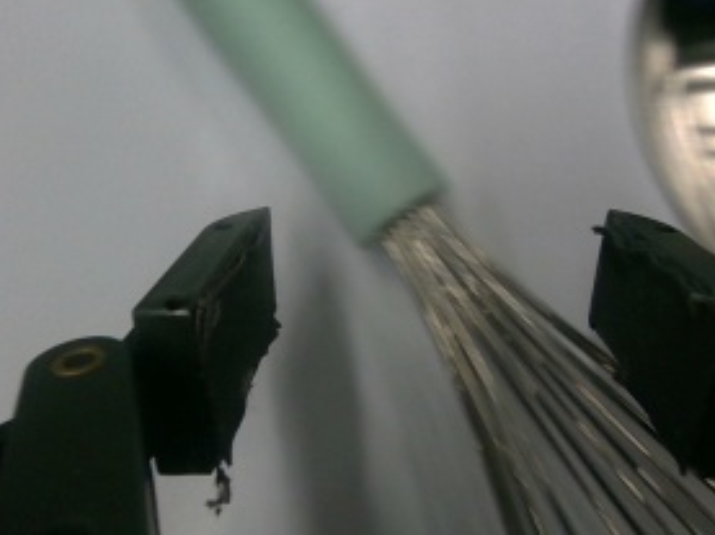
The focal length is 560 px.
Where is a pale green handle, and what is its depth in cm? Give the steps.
Location: (292, 63)
Opposite edges: (246, 84), (329, 24)
Size in pixels = sqrt((329 - 246)**2 + (84 - 24)**2) = 102 px
True size ~ 2.5 cm
Depth = focal length * true size / size in pixels = 560 * 2.5 / 102 = 13.7 cm
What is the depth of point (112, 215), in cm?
12.4
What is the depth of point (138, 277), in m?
0.121
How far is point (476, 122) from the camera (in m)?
0.134
